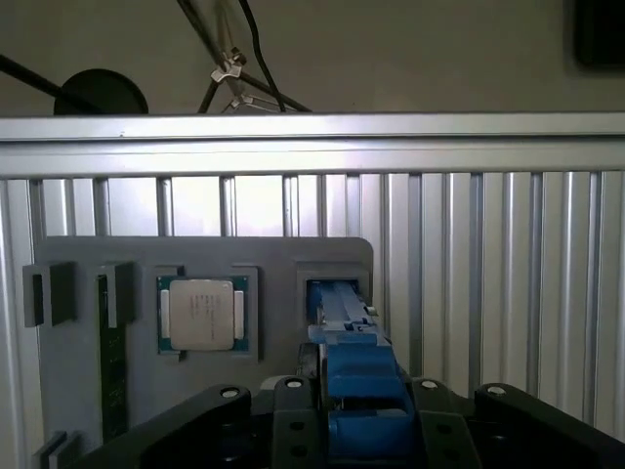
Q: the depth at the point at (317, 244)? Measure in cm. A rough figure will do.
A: 24
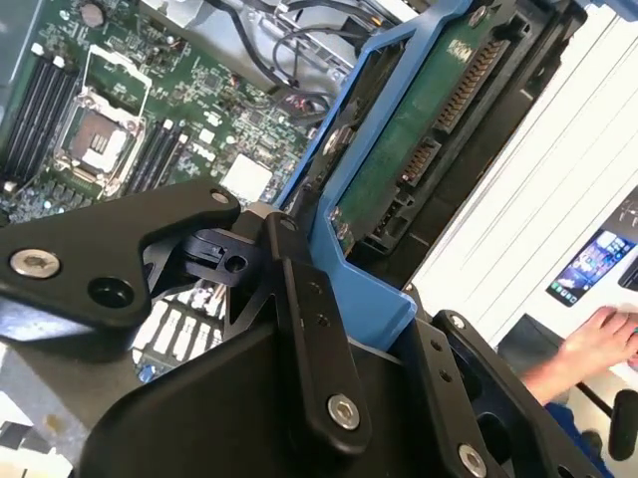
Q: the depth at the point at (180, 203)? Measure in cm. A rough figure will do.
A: 10
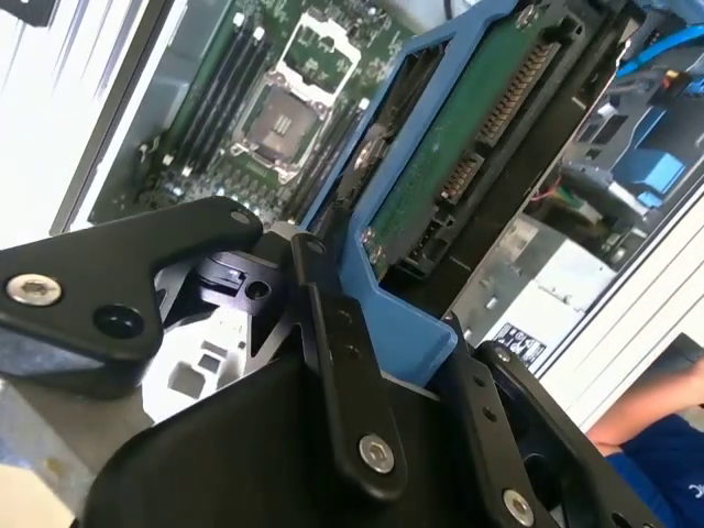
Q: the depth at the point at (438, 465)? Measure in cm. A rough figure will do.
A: 8
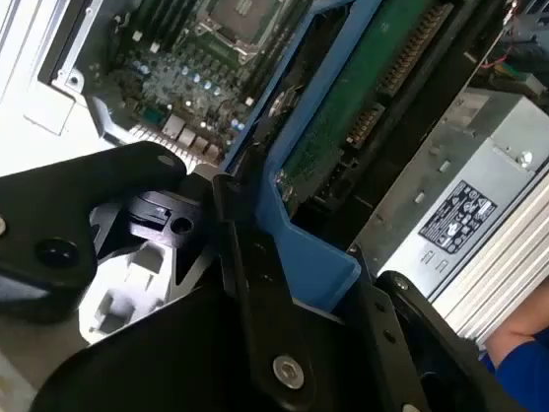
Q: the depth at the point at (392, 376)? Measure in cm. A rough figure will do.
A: 8
